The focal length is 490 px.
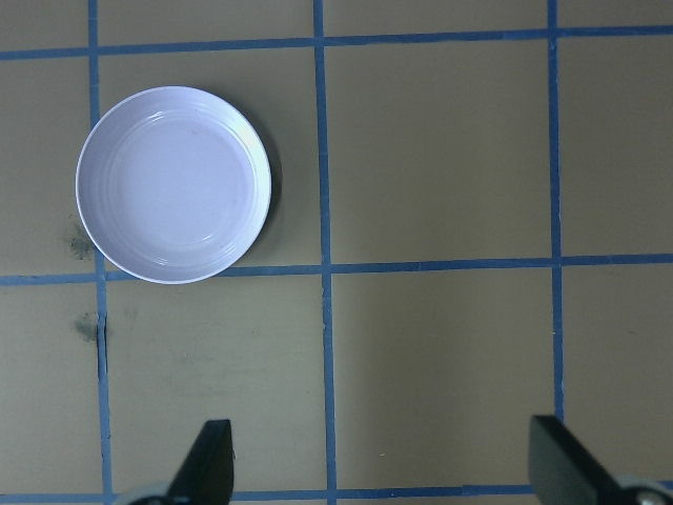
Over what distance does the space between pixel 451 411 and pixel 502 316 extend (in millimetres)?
113

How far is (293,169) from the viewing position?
51.1cm

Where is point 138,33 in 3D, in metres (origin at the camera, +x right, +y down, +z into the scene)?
(-0.216, -0.229, 0.513)

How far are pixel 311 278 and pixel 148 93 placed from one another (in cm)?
24.9

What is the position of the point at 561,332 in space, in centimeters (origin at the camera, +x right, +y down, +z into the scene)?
(22.8, 8.7, 50.6)

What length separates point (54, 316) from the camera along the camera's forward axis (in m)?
0.517

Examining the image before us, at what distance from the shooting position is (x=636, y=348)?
0.504 meters

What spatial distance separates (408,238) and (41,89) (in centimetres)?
42.1

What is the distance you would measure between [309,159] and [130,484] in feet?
1.297

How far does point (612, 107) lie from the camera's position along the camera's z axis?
0.503 metres

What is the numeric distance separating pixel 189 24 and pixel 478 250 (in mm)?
386

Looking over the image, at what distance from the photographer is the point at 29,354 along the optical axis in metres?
0.518

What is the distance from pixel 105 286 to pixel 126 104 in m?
0.190

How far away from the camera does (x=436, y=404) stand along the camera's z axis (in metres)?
0.509

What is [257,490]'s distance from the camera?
0.514 metres

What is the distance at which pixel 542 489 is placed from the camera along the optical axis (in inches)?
5.35

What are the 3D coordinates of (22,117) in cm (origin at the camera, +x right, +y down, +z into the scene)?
(-34.2, -14.1, 51.7)

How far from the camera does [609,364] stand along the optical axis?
50.5 centimetres
